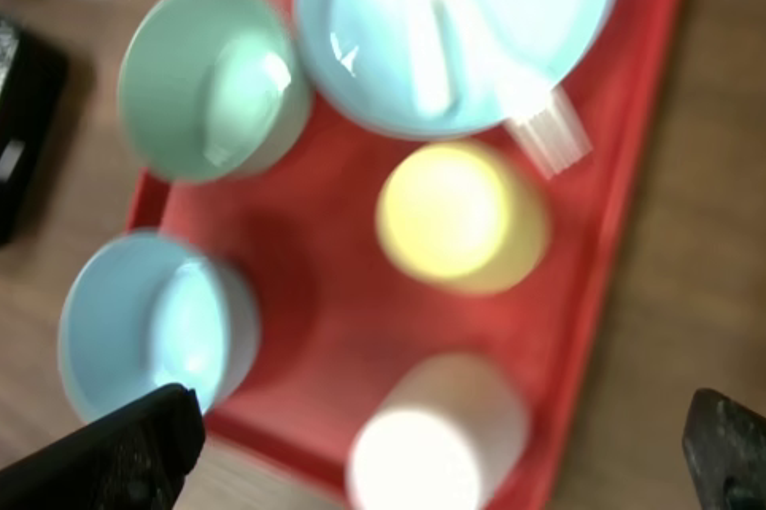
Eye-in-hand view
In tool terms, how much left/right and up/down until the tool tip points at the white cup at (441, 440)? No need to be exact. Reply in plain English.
About 0 centimeters right and 9 centimeters down.
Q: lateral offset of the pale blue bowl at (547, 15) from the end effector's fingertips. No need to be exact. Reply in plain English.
Maybe 6 centimeters right.
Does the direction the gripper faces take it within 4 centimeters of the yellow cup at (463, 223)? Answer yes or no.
yes
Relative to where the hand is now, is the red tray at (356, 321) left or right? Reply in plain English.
left
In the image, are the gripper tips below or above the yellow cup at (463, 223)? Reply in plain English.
The gripper tips appear below the yellow cup at (463, 223) in the image.
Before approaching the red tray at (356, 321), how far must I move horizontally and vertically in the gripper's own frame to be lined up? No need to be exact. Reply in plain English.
It's 5 centimeters left and 11 centimeters down in the gripper's frame.
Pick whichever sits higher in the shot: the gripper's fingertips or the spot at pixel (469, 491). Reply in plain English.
In the shot, the gripper's fingertips appear higher than the spot at pixel (469, 491).
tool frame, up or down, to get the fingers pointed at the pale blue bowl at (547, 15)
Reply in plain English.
Move the gripper up.
